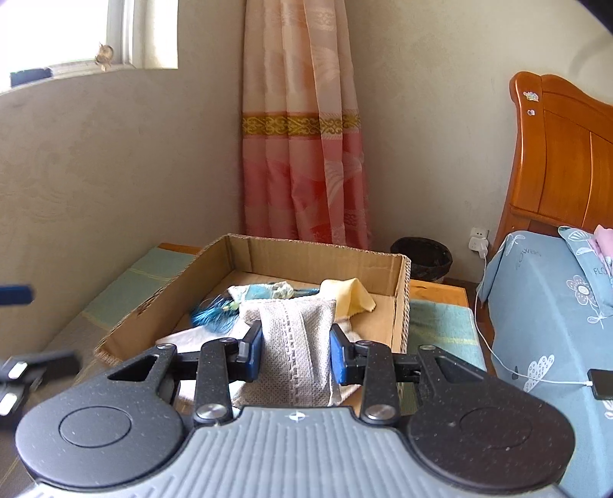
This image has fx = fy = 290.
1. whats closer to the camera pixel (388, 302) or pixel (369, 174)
pixel (388, 302)
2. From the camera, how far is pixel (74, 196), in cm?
33.5
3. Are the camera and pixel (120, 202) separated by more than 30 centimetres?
yes
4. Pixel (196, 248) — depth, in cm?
50.9
